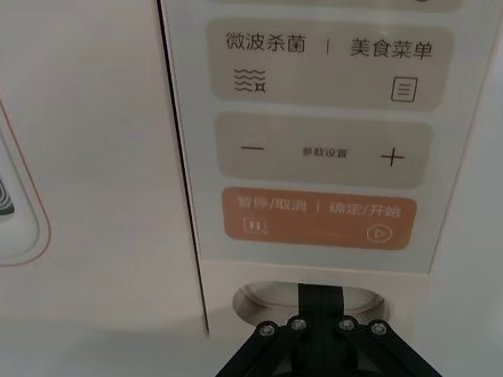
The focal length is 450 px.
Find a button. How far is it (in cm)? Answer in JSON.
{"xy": [270, 147], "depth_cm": 12.6}
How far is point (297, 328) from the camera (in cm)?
14.0
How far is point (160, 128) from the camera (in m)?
0.13
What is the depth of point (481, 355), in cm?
19.7
